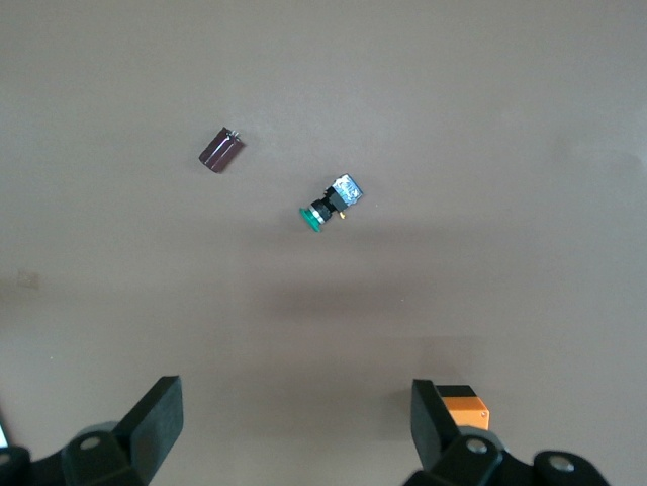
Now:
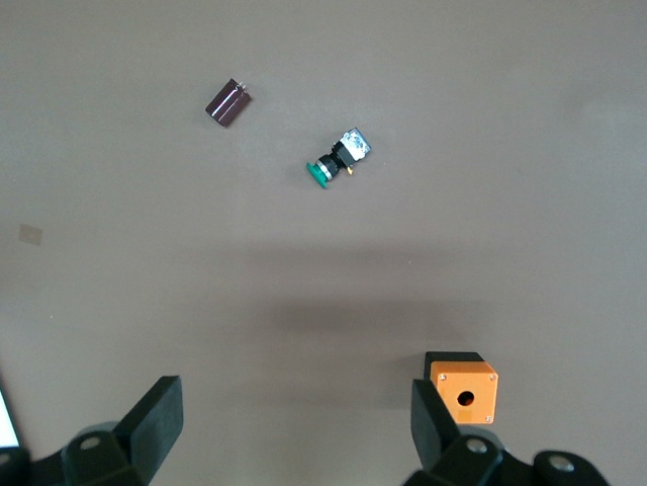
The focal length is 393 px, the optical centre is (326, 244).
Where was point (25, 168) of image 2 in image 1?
[22, 215]
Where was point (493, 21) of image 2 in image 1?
[482, 66]
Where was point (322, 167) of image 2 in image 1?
[315, 212]
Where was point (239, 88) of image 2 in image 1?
[231, 136]
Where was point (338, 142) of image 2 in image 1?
[330, 187]
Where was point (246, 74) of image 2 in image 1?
[238, 121]
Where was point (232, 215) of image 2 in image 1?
[226, 257]
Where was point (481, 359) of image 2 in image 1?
[473, 394]
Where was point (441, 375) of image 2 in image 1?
hidden
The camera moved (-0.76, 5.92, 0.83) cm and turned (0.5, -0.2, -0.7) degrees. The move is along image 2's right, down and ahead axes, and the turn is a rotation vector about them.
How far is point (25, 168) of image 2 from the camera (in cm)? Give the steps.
In image 1: (22, 215)
Lens distortion: small
With the camera's turn undone = (22, 215) rotated by (-0.5, 0.2, 0.7) degrees = (25, 215)
Disparity in y = 215 - 168 = 47 px
Pixels from centre = 215 - 244 = -29 px
Depth = (focal length * move down - pixels from centre * move ahead) / disparity = (393 * 5.92 - (-29) * 0.83) / 47 = (2326.56 - (-24.07)) / 47 = 2350.63 / 47 = 50.0 cm
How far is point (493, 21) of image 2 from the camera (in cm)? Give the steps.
In image 1: (482, 66)
Lens distortion: small
With the camera's turn undone = (482, 66) rotated by (-0.5, 0.2, 0.7) degrees = (485, 72)
Disparity in y = 72 - 21 = 51 px
Pixels from centre = 72 - 244 = -172 px
Depth = (focal length * move down - pixels from centre * move ahead) / disparity = (393 * 5.92 - (-172) * 0.83) / 51 = (2326.56 - (-142.76)) / 51 = 2469.32 / 51 = 48.4 cm
